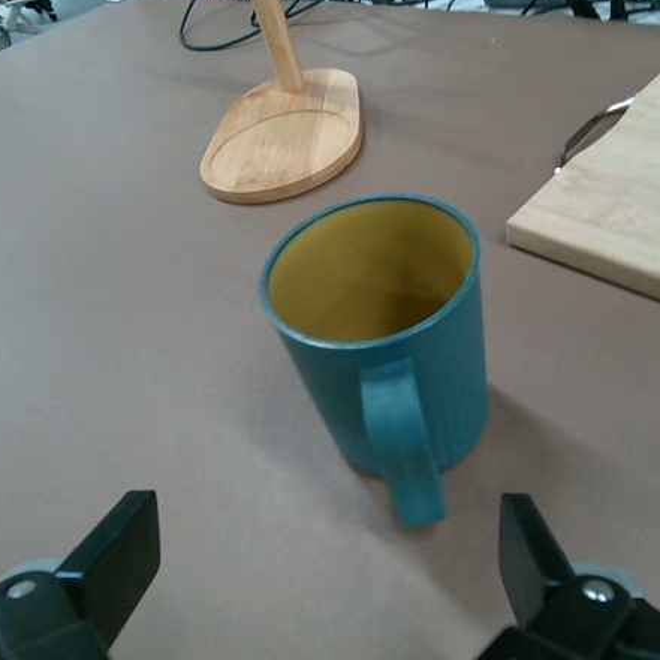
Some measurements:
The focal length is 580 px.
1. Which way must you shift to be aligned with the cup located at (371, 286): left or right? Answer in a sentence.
I'd say right.
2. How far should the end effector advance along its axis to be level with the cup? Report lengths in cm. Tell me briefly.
Looks like 11.3 cm.
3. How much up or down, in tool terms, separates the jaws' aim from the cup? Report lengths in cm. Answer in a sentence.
That's 6.2 cm up, gripper frame.
